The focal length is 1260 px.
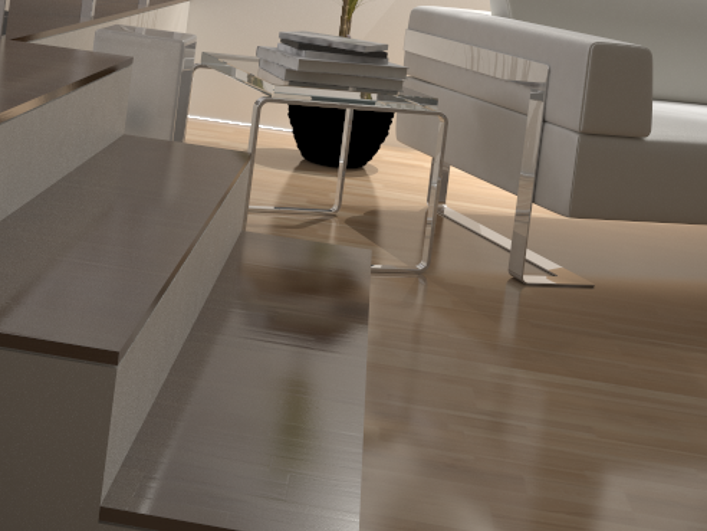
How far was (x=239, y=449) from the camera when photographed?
1474 millimetres

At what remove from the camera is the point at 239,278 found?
2.13 metres

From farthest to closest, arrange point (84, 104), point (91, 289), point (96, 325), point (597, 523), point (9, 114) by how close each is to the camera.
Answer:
point (84, 104), point (597, 523), point (9, 114), point (91, 289), point (96, 325)

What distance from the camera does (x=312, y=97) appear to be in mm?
2741

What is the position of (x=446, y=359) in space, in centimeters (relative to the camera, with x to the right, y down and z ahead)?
(16, 16, 240)

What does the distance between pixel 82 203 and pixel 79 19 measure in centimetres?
135

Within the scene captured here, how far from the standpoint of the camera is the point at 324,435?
1552 millimetres

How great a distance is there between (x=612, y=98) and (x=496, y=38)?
16.2 inches

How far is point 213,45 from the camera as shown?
465cm

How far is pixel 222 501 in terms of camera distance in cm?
135

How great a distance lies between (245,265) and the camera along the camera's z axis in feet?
7.28

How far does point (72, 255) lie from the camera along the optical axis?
1554mm

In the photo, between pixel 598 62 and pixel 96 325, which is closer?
pixel 96 325

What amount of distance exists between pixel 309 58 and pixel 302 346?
111cm

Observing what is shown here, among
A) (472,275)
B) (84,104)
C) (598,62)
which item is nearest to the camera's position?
(84,104)

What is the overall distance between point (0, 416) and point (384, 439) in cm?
82

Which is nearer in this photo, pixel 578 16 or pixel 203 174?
pixel 203 174

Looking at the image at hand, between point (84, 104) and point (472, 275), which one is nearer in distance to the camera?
point (84, 104)

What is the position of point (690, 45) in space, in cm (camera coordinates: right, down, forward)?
(96, -62, 360)

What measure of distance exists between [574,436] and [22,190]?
95 centimetres

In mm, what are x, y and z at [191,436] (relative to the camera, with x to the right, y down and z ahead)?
(-182, 186, 1487)

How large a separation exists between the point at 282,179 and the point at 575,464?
195 cm

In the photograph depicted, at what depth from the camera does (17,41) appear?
2.45 metres
